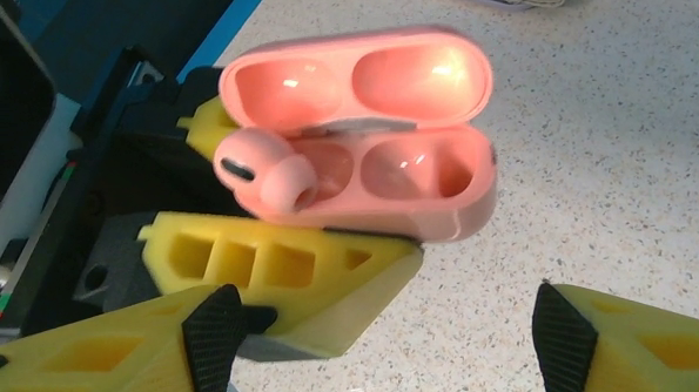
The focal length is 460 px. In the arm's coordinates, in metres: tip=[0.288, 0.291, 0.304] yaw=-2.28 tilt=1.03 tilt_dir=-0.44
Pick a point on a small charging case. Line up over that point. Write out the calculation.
Small charging case: pixel (405, 190)
Going straight down, the gripper lands at: (554, 368)
Offset right in the image: about 0.007 m (measured in the arm's xy plane; from this camera angle, the point appears left of the landing spot)
Offset up in the image: about 0.024 m
Image right, in the arm's axes = (cos(yaw), sin(yaw)) = (cos(-2.28), sin(-2.28)) = (-0.651, -0.759)
Image up, in the arm's axes = (-sin(yaw), cos(yaw)) = (0.759, -0.651)
Move = offset right * image right + offset up * image up = 0.007 * (-0.651, -0.759) + 0.024 * (0.759, -0.651) = (0.014, -0.021) m
New position = tip + move = (0.288, 0.291) + (0.014, -0.021) = (0.302, 0.270) m
Length of the move = sqrt(0.014^2 + (-0.021)^2) = 0.025 m
Already lined up (within 0.02 m)? 0.025 >= 0.02, so no
